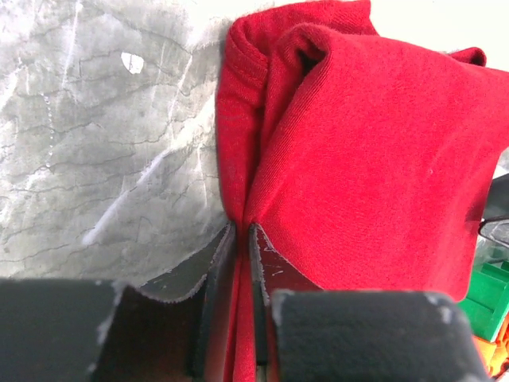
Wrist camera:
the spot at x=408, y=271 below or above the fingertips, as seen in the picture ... Below.
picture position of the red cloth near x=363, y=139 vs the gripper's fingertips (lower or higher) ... Higher.
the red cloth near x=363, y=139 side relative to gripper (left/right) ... Right.
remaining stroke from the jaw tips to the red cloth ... 0.043 m.
